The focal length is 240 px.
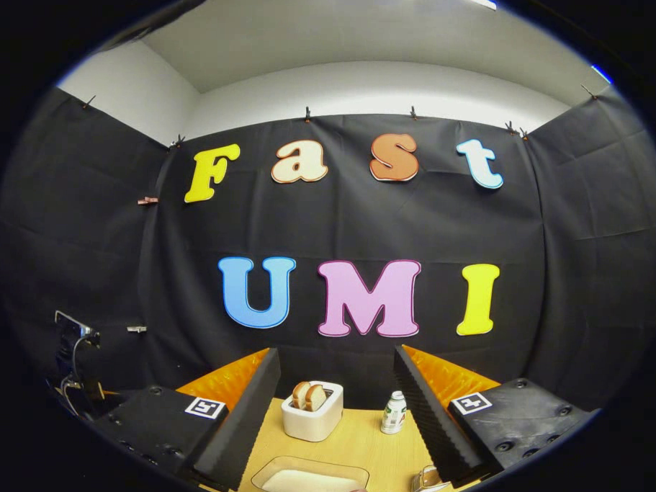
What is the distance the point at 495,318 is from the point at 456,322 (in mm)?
184

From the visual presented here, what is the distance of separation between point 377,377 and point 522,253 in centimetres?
81.4

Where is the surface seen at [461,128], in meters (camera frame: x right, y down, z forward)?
(0.688, -0.696, 0.921)

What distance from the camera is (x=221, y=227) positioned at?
0.898 metres

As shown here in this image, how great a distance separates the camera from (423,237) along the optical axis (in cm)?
81.1

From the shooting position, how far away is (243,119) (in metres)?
1.170

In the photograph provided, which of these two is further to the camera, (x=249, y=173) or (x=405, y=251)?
(x=249, y=173)

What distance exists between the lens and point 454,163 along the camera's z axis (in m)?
0.868

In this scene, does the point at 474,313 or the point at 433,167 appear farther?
the point at 433,167

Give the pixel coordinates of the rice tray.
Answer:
[311,480]

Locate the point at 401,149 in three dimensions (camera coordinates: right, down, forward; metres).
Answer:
(0.324, -0.488, 0.920)

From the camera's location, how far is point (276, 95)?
3.873 ft

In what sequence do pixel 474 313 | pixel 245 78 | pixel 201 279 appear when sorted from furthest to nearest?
pixel 245 78 → pixel 201 279 → pixel 474 313

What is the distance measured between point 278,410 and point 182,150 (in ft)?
4.914

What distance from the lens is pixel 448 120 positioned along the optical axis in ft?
3.105

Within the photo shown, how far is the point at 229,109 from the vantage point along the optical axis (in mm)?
1201

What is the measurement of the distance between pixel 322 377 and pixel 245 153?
3.728 ft

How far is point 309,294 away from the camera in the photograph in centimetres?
83.5
